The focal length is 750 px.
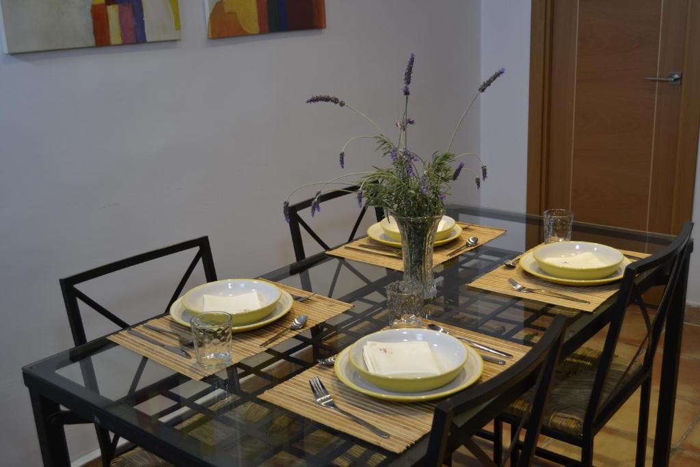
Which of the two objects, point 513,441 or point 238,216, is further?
point 238,216

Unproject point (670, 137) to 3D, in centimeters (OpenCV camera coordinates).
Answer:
(150, -45, 350)

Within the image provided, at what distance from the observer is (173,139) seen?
2.61 m

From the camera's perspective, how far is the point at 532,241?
89.4 inches

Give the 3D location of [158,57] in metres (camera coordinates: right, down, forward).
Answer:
(-0.64, -0.59, 2.52)

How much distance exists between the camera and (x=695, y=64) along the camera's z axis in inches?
131

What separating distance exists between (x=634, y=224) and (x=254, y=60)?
6.76ft

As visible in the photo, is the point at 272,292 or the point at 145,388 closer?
the point at 145,388

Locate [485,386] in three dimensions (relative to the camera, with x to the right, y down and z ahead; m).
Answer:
(0.21, 0.24, 1.19)

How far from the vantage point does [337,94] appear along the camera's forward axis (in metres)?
3.21

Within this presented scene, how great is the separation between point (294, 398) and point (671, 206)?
2723 millimetres

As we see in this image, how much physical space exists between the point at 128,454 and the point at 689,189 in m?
2.76

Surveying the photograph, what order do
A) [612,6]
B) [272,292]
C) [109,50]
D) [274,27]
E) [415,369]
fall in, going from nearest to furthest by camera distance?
1. [415,369]
2. [272,292]
3. [109,50]
4. [274,27]
5. [612,6]

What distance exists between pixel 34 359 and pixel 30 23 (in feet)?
3.32

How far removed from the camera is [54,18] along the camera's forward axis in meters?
2.22

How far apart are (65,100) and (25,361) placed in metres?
0.81

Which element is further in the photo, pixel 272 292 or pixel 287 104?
pixel 287 104

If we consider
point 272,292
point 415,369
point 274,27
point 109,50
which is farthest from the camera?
point 274,27

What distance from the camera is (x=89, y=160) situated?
2391mm

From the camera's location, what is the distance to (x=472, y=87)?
400 centimetres

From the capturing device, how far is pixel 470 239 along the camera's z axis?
2248 mm

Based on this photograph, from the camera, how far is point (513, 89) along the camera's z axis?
3.96m

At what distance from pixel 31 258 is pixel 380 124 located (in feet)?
5.56
